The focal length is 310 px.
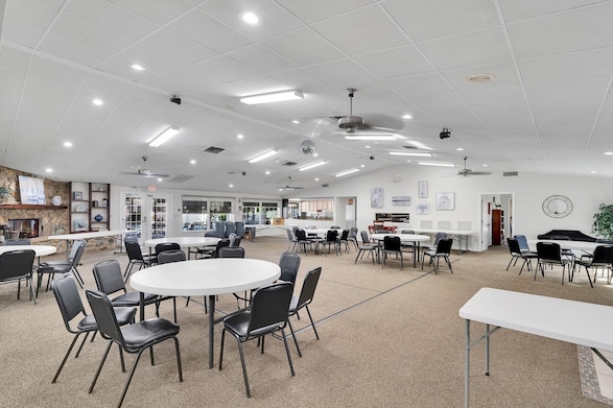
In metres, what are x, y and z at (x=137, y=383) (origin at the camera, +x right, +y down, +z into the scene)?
(-1.36, 1.45, 2.42)

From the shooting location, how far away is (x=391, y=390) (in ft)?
7.82

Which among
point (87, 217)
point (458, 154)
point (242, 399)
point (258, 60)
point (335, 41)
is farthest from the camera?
point (87, 217)

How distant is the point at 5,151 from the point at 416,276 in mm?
9651

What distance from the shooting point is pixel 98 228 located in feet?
35.1

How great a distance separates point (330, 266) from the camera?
7690 mm

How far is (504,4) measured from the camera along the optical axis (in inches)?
77.3

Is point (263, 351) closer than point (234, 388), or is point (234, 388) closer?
point (234, 388)

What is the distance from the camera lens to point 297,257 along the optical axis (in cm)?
367

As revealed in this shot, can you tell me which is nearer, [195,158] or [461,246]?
[195,158]

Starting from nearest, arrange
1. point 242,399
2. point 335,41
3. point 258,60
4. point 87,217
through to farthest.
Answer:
point 242,399 → point 335,41 → point 258,60 → point 87,217

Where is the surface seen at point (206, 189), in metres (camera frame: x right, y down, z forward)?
(-4.47, -0.64, 13.62)

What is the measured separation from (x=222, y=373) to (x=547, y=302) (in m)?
2.63

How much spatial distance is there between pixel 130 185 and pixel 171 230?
8.34ft

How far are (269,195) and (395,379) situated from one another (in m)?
14.8

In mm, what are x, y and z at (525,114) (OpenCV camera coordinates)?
(2850, -1165, 4045)

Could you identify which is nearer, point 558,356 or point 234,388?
point 234,388

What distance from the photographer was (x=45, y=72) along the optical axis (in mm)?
3719

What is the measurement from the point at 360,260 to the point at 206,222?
8392mm

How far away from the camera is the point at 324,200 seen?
15823 mm

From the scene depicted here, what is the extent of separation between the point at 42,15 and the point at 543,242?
28.0 ft

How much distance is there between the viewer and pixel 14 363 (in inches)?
107

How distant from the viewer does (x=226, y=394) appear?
229cm
